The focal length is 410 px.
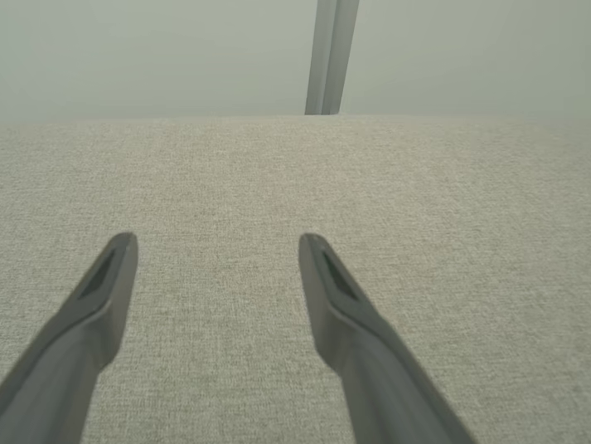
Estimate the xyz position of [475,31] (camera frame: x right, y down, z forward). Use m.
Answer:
(0.292, -0.314, 0.741)

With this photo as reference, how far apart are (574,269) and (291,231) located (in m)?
0.161

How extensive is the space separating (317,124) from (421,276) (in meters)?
0.203

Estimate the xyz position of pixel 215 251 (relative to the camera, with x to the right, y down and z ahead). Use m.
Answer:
(-0.047, 0.018, 0.237)

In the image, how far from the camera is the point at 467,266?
0.254 metres

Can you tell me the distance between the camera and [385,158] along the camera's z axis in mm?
348

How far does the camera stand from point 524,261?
263mm

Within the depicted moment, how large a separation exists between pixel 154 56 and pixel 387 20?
377 mm

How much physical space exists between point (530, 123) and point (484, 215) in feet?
0.654

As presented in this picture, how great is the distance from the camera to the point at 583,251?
0.280 m

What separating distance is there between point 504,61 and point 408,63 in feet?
0.565

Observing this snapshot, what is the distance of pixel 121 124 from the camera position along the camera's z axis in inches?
14.54

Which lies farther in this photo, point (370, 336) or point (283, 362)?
point (283, 362)

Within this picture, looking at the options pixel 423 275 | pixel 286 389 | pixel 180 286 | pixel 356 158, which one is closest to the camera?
pixel 286 389

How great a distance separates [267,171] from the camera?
0.315 metres

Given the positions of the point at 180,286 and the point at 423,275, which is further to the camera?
the point at 423,275

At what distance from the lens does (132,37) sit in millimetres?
594

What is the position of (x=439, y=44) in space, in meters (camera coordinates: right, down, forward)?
(0.236, -0.297, 0.741)

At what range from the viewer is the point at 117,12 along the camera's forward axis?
56.4cm

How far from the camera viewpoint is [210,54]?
2.128ft

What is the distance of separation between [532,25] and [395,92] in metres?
0.234

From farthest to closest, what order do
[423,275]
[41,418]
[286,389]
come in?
[423,275], [286,389], [41,418]
